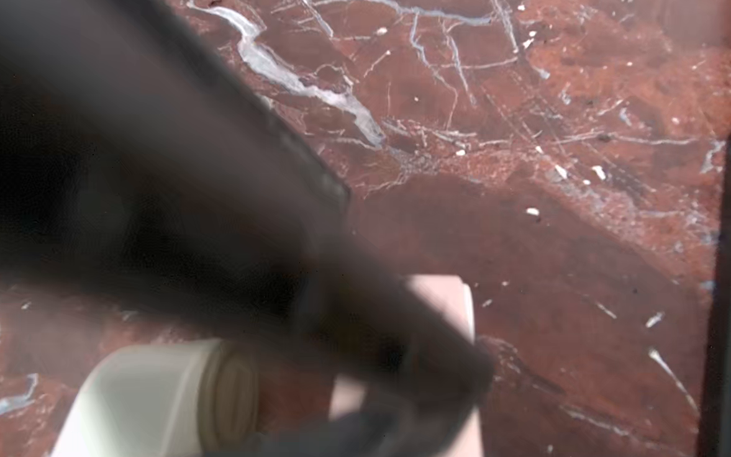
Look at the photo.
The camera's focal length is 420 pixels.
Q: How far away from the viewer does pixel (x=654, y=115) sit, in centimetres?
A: around 13.3 cm
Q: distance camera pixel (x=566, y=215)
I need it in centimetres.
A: around 12.3 cm
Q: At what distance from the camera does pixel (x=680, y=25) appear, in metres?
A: around 0.150 m
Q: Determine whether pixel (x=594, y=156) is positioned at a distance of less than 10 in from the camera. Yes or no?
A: yes
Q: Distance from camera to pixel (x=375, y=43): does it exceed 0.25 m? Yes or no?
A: no
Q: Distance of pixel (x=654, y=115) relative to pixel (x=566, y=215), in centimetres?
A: around 5.0 cm
